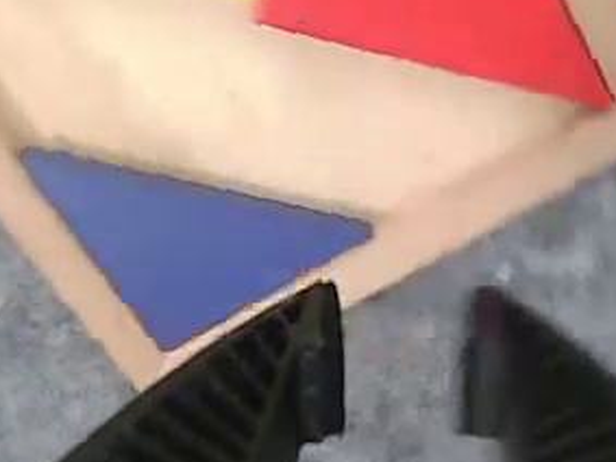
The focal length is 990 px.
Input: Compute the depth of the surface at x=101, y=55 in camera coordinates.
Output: Looks like 7.6 inches.
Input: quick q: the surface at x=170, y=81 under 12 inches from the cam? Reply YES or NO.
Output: YES.
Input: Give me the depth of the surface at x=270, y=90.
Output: That's 7.6 inches.
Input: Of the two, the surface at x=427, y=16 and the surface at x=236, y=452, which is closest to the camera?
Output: Closer: the surface at x=236, y=452
